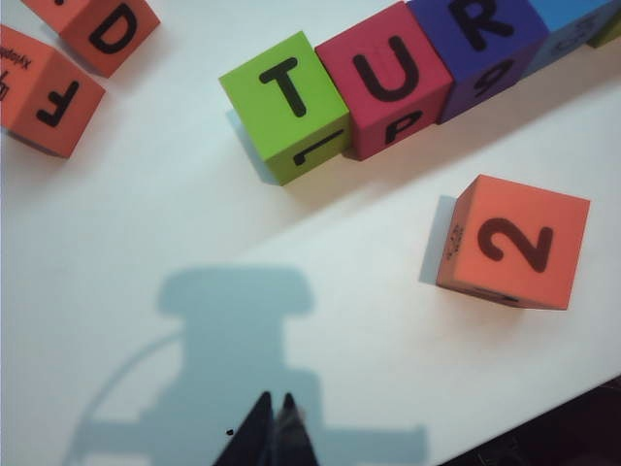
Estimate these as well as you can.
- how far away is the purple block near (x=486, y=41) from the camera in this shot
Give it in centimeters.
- 21.2 centimetres
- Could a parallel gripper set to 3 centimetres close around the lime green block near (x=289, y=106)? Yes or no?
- no
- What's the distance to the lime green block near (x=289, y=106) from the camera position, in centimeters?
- 21.8 centimetres
